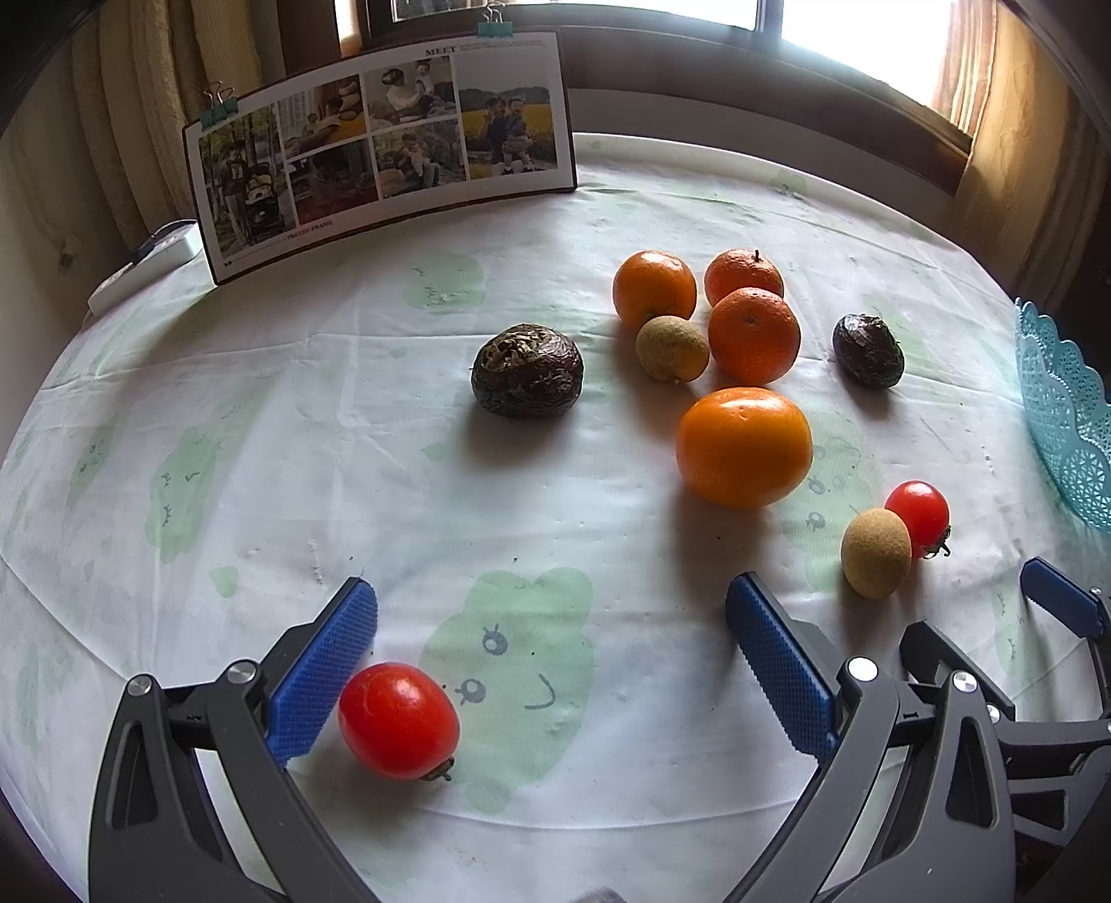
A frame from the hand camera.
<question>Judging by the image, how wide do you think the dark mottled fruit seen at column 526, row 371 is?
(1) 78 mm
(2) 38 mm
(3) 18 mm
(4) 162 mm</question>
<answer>2</answer>
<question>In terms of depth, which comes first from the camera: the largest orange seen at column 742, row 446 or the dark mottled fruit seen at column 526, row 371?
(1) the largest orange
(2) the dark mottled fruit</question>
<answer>1</answer>
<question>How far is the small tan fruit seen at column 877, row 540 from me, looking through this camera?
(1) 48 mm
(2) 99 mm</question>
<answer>2</answer>
